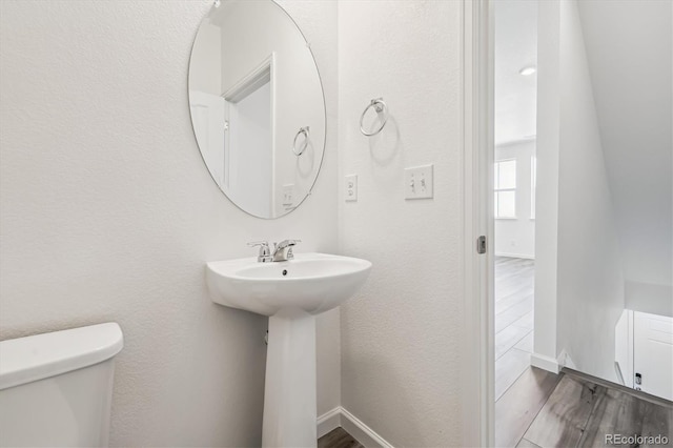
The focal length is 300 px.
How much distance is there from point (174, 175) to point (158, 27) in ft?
1.54

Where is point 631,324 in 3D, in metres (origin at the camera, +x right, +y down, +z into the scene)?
(3.68, 1.25, 3.75)

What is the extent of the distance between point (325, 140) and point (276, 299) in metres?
0.82

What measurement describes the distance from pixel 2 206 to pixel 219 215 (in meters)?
0.53

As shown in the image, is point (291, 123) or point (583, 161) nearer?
point (291, 123)

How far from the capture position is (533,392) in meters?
1.70

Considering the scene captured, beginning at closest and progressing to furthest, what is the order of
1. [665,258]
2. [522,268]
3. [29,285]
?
[29,285] → [665,258] → [522,268]

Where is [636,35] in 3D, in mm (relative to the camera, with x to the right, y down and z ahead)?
(1974, -1241, 1978)

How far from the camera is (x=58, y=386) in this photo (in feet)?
2.13

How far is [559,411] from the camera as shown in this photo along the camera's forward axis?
1535 millimetres

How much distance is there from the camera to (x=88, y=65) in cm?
85

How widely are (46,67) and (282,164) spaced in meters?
0.74

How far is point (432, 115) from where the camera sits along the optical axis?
1062 millimetres

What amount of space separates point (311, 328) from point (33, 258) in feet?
2.59

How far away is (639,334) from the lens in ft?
12.0

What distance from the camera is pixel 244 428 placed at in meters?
1.14

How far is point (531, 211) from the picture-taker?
6094 millimetres

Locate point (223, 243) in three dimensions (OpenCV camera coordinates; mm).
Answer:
(-415, 71, 1104)

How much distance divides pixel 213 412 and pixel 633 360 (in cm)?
483

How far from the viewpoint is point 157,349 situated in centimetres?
96

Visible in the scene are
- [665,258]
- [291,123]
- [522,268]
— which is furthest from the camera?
[522,268]

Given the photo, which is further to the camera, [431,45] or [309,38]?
[309,38]

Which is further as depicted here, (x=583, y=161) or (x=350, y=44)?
(x=583, y=161)
